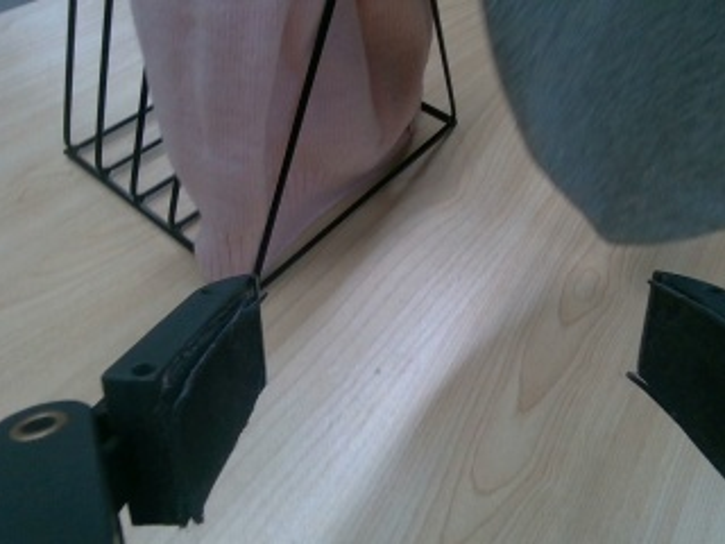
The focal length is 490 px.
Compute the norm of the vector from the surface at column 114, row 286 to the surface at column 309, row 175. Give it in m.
around 0.11 m
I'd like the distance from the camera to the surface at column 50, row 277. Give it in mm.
around 257 mm
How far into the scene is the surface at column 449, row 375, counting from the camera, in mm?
around 233 mm
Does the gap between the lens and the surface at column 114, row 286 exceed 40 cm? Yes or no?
no
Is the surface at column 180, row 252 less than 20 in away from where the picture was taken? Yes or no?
yes
